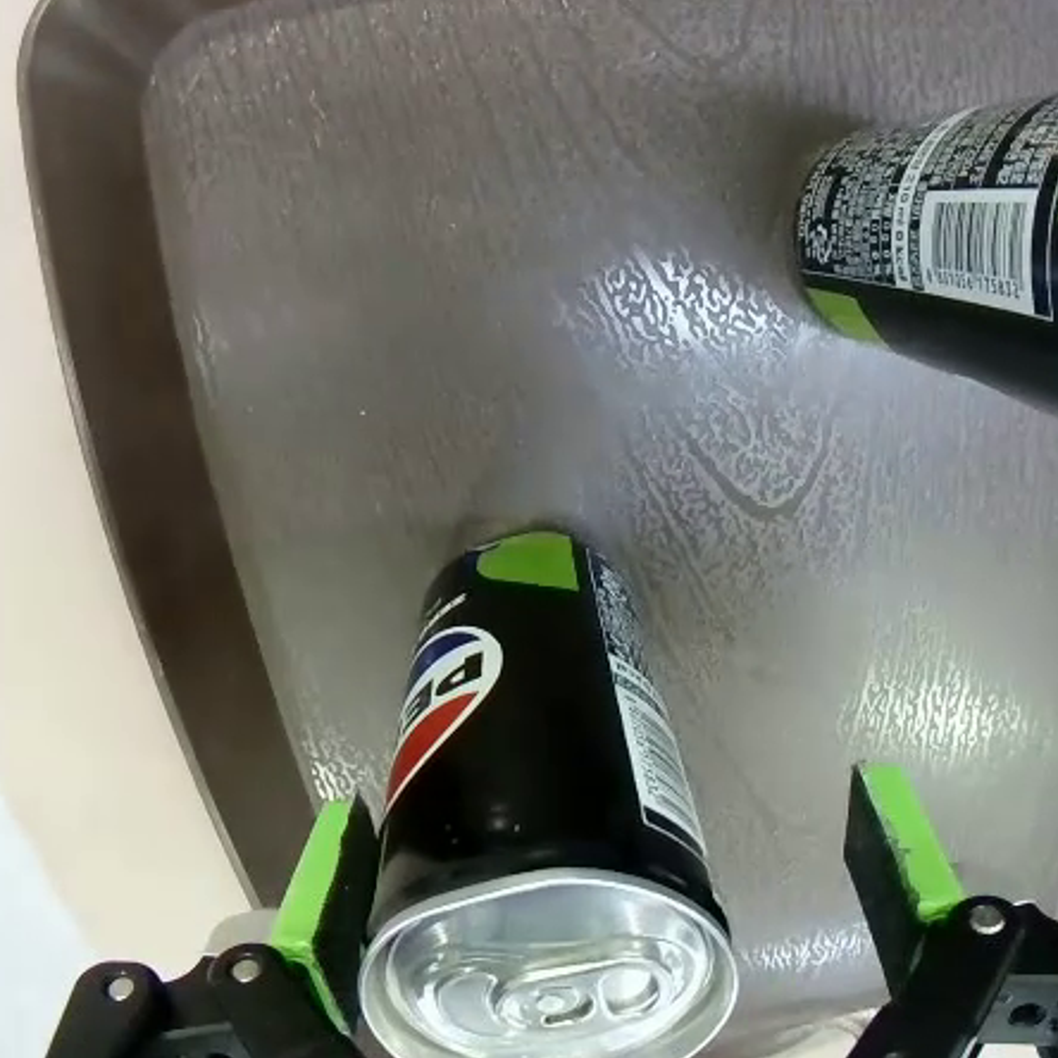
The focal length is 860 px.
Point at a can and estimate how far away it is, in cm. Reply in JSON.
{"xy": [546, 935], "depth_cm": 10.1}
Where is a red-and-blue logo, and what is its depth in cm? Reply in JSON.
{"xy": [458, 666], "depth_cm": 14.8}
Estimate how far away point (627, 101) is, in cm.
17.1
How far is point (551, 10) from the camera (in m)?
0.16
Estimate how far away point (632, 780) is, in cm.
11.7
